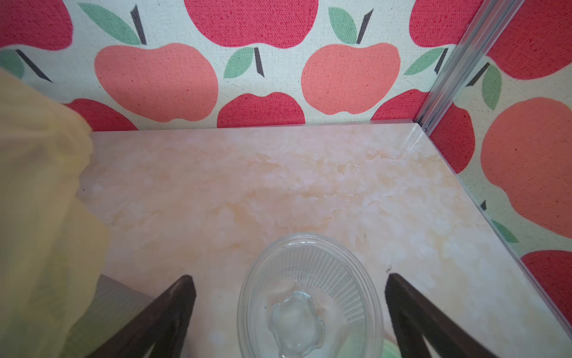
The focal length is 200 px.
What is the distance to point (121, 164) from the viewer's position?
0.325 metres

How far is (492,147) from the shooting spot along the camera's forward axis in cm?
35.6

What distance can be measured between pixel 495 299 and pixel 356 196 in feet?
0.613

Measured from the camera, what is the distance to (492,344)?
207 mm

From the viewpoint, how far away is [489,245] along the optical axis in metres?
0.273

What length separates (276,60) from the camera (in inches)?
13.88

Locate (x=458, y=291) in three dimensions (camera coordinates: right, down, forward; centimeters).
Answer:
(20.1, 13.1, 23.5)

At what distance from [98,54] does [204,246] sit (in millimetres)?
321

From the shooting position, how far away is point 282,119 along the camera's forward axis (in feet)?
1.430

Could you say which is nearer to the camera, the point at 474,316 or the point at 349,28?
the point at 474,316

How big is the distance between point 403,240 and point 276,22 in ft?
1.159

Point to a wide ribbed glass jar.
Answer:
(309, 270)

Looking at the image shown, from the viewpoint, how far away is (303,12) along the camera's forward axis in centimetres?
31.0

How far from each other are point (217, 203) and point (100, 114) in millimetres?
293

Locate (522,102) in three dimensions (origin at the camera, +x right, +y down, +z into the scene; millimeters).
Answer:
(376, -105, 319)

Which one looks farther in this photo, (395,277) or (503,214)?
(503,214)

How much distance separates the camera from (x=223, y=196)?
298mm

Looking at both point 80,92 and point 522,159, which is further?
point 80,92
